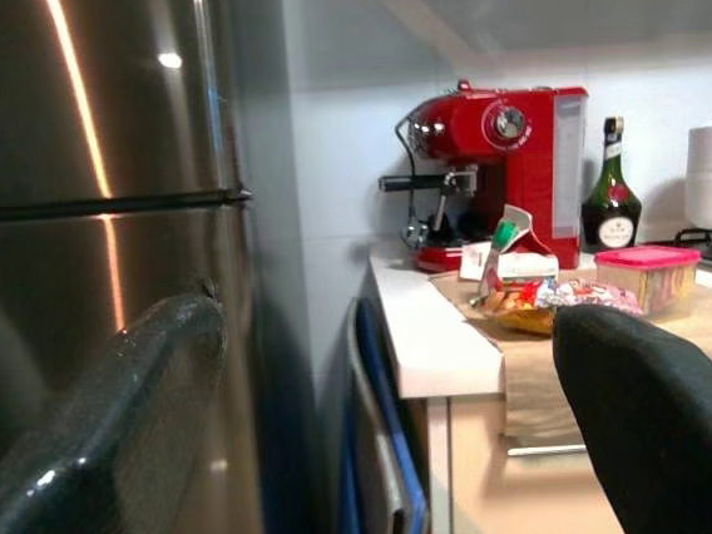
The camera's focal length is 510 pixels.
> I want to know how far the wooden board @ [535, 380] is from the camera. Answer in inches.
16.9
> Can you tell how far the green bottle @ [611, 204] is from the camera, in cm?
85.5
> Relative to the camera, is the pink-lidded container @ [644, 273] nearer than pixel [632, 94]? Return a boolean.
True
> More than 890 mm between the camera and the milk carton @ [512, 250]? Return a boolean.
False
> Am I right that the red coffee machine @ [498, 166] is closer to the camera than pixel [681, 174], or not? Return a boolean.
True
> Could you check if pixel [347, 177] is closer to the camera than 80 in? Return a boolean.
True
